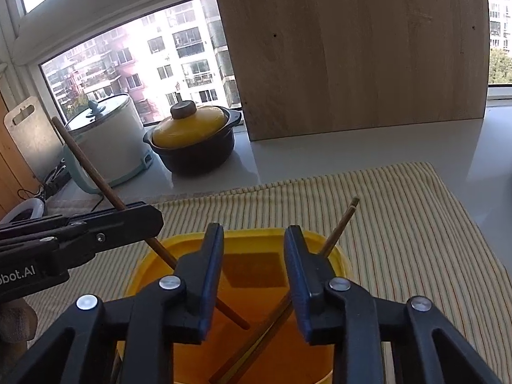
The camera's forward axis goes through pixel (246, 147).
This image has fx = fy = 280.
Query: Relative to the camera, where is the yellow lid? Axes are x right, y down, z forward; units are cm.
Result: (-10.1, -5.8, 47.8)
